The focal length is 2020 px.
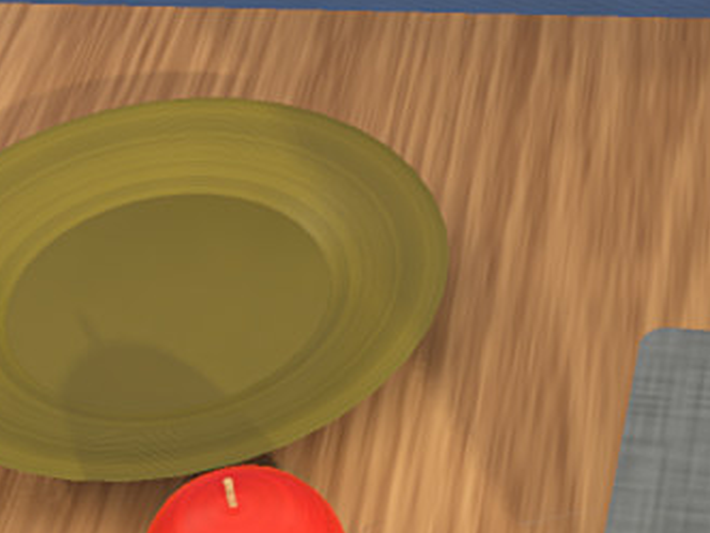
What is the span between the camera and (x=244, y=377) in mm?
719

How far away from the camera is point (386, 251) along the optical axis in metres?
0.752

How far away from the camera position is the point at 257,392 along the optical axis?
709 millimetres

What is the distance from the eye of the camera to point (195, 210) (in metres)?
0.792

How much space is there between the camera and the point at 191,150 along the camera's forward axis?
2.658 ft

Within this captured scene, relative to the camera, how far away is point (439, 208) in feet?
2.578

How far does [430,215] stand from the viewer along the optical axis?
29.78 inches
